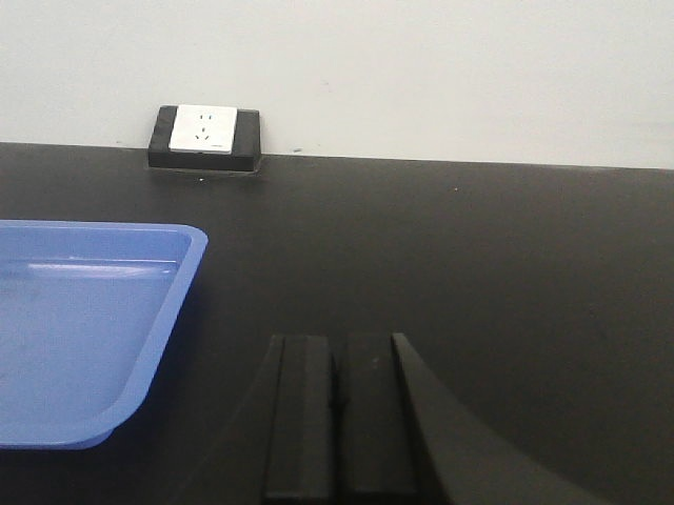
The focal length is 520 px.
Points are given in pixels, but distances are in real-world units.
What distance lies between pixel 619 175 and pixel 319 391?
82.0 centimetres

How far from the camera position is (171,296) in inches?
15.73

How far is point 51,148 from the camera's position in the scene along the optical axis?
797mm

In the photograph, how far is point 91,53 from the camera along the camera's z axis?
2.484ft

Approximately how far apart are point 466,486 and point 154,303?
411mm

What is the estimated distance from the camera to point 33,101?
2.591 feet

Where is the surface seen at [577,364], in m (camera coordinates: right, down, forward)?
(0.183, 0.097, 0.397)

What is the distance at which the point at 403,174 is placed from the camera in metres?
0.76

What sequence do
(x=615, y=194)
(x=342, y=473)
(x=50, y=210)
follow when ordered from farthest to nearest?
(x=615, y=194) > (x=50, y=210) > (x=342, y=473)

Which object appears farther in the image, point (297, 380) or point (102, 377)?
point (102, 377)

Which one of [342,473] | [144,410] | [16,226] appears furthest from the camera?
[16,226]

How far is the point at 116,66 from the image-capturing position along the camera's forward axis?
76.5cm

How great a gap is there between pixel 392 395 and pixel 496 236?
524 mm

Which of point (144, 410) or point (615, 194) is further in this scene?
point (615, 194)

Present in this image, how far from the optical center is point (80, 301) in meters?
0.43

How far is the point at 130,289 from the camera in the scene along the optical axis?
17.82 inches

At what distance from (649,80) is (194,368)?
756mm

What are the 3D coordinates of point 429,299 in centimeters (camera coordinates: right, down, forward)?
(8.4, 5.6, 46.9)

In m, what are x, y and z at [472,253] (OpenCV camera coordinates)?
(0.144, 0.017, 0.551)

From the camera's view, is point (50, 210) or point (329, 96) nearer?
point (50, 210)

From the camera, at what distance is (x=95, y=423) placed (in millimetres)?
291

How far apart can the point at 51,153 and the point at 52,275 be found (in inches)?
15.51
